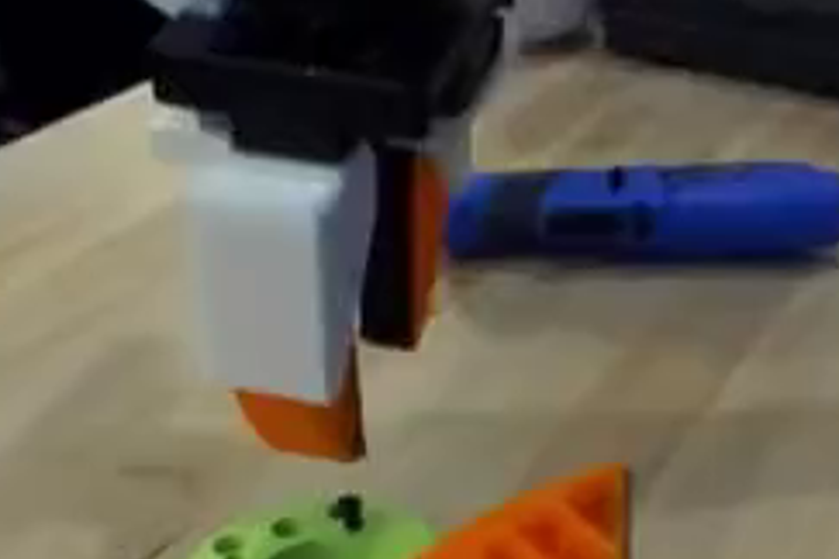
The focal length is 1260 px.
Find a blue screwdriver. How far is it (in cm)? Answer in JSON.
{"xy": [640, 212], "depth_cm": 59.0}
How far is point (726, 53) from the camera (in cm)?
81.5
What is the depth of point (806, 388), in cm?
52.9
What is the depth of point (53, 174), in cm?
68.4
